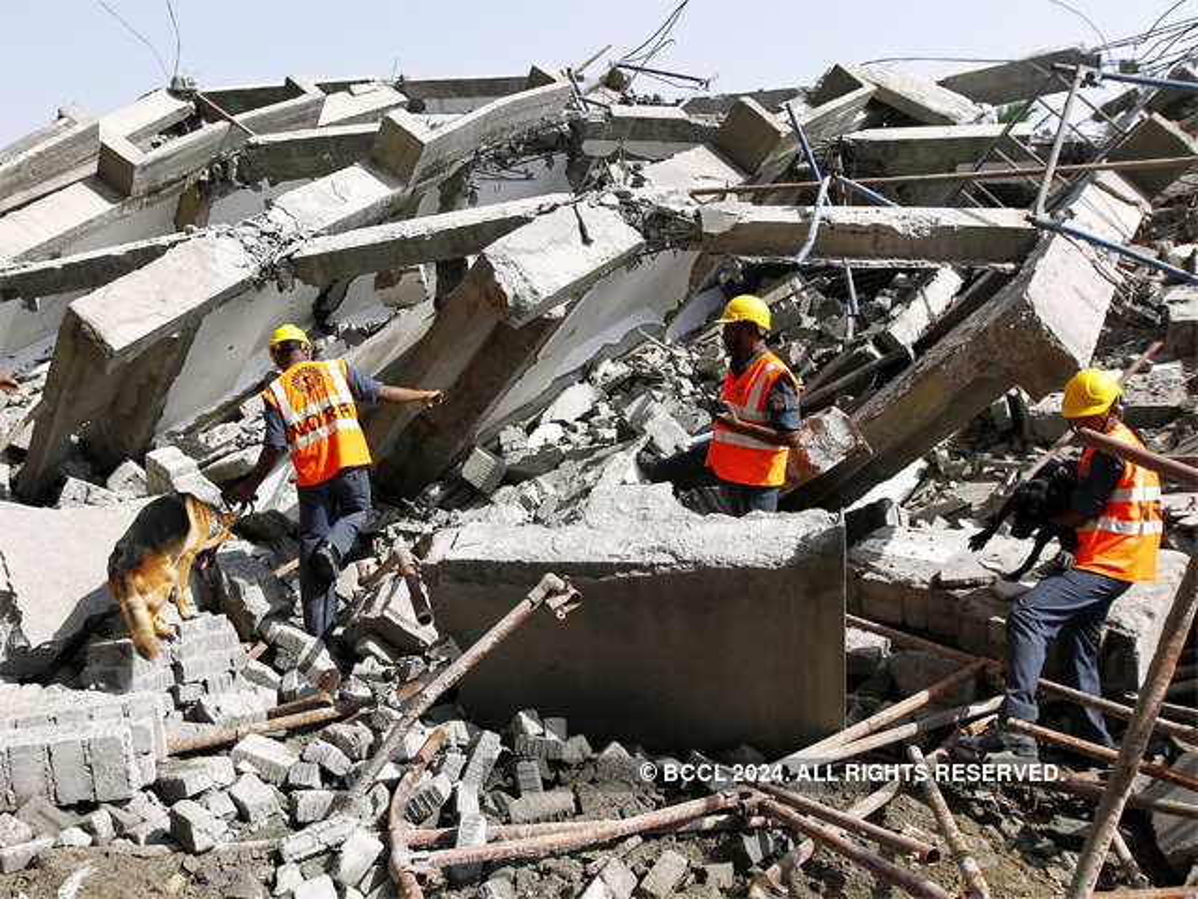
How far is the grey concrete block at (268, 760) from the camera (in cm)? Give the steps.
Opposite edges: (234, 745), (291, 771)
Actual size ≈ 24.7 cm
Size in the image = √((291 - 234)² + (771 - 745)²) = 63 px
Focal length ≈ 980 px
Depth = focal length · actual size / size in the image = 980 · 24.7 / 63 = 384.2 cm
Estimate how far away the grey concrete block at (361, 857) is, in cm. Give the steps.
Opposite edges: (376, 833), (338, 882)
Actual size ≈ 20.5 cm
Size in the image = √((376 - 338)² + (882 - 833)²) = 62 px
Depth = focal length · actual size / size in the image = 980 · 20.5 / 62 = 324.0 cm
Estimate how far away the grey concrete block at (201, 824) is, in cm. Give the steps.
Opposite edges: (169, 827), (228, 827)
Actual size ≈ 20.3 cm
Size in the image = 228 - 169 = 59 px
Depth = focal length · actual size / size in the image = 980 · 20.3 / 59 = 337.2 cm
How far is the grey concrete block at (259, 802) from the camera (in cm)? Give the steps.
Opposite edges: (239, 776), (268, 822)
Actual size ≈ 20.0 cm
Size in the image = √((268 - 239)² + (822 - 776)²) = 54 px
Depth = focal length · actual size / size in the image = 980 · 20.0 / 54 = 363.0 cm
